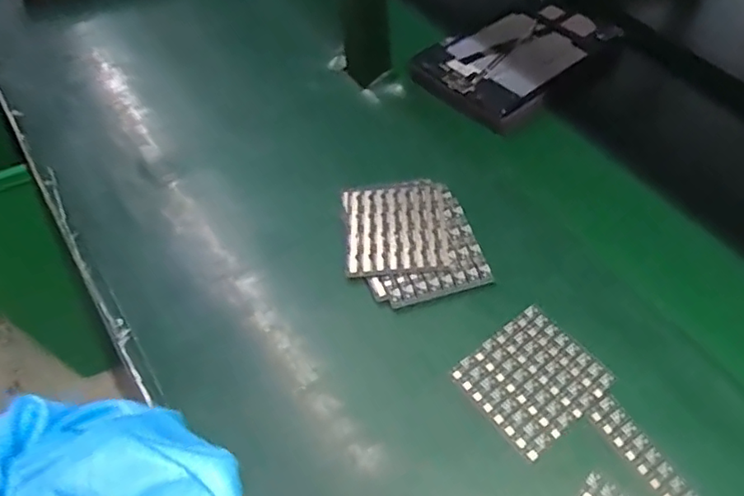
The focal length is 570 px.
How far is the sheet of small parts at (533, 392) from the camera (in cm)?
46.7
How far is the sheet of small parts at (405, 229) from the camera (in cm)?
55.5
